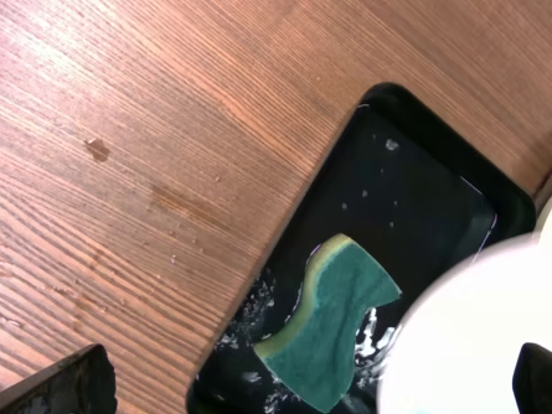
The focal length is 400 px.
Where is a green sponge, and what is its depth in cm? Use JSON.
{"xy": [333, 327], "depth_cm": 32.4}
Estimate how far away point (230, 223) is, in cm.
29.3
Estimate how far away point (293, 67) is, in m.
0.30
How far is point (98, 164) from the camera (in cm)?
26.2
